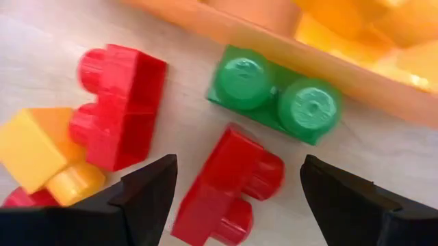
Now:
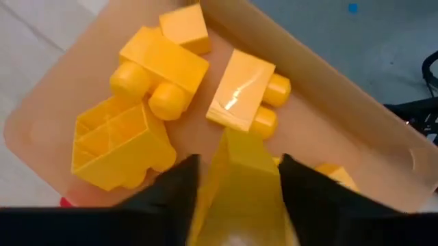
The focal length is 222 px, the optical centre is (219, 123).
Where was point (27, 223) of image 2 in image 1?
on the gripper
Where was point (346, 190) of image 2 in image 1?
on the gripper
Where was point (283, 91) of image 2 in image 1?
moved
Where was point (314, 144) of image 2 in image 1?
out of view
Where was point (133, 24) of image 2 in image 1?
out of view
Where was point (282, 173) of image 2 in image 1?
on the gripper
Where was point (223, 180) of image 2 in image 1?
moved
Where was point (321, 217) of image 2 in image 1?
on the gripper
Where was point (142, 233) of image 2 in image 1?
on the gripper
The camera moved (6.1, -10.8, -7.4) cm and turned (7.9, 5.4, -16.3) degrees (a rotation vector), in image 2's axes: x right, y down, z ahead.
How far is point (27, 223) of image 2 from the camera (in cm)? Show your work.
Match in image 1: it moves with the camera, so can't triangulate
Depth ≈ 3.4 cm
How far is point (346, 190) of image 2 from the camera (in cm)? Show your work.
Match in image 1: it moves with the camera, so can't triangulate
Depth ≈ 6.9 cm
